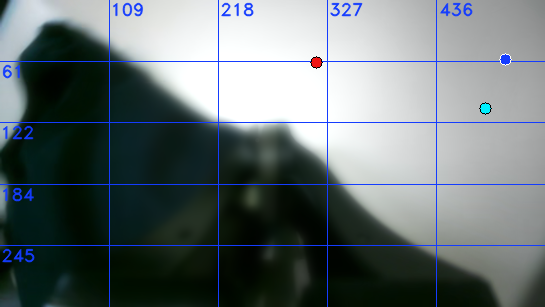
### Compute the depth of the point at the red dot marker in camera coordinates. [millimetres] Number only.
143

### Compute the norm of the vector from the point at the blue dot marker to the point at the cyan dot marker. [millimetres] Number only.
25

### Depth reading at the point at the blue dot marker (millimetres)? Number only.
108

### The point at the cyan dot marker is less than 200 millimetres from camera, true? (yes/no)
yes

